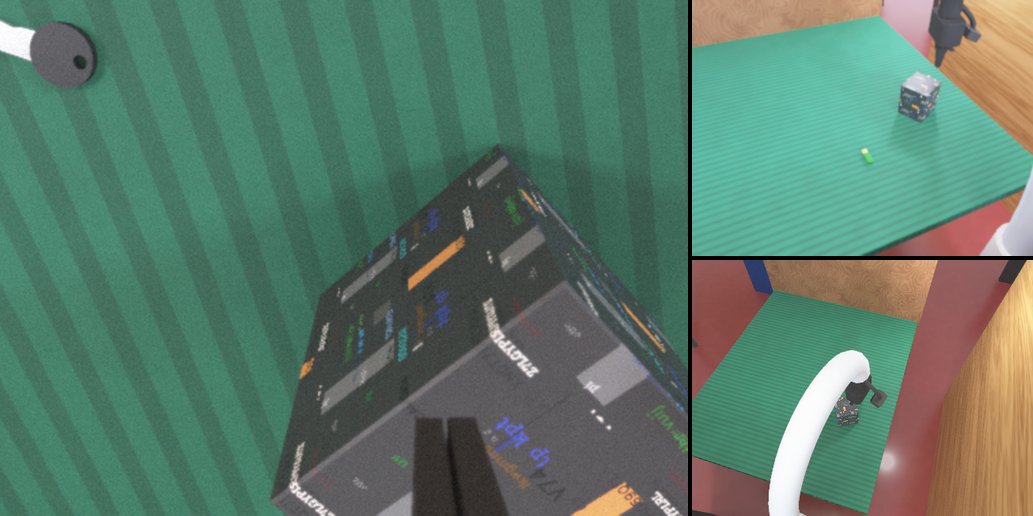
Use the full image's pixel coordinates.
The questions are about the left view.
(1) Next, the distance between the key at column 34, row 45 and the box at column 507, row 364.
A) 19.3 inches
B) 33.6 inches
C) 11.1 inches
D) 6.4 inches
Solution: D)
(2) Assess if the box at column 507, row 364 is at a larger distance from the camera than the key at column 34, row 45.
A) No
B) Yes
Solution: A)
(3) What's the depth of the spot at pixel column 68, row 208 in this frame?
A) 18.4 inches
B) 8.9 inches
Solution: B)
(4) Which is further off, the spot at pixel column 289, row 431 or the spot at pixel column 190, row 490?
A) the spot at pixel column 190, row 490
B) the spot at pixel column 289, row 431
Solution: A)
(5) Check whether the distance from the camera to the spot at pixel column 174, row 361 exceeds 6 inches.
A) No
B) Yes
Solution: B)
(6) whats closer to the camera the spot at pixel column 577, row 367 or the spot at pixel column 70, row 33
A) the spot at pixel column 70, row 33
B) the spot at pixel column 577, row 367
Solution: B)
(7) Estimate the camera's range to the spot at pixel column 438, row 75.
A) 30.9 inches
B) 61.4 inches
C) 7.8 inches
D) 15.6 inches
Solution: C)
